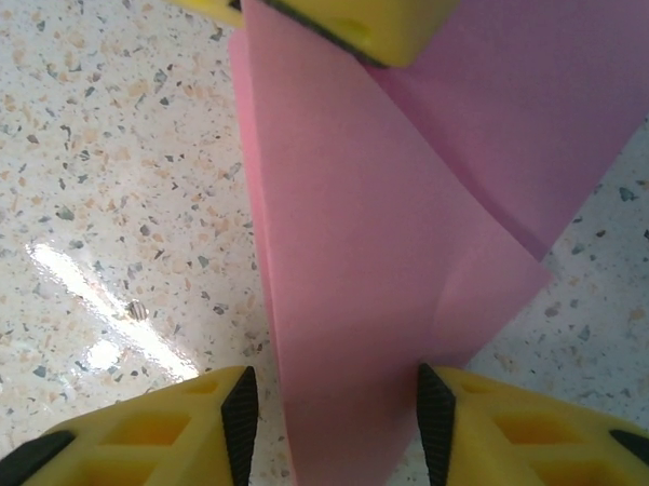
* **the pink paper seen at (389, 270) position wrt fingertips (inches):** right by 0.5, up by 0.8, forward by 0.7
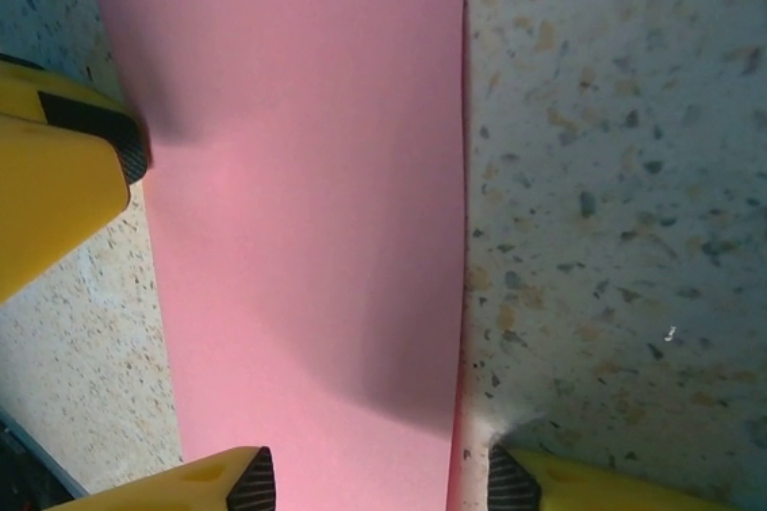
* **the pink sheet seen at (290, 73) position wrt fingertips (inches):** left by 0.6, up by 2.5, forward by 1.1
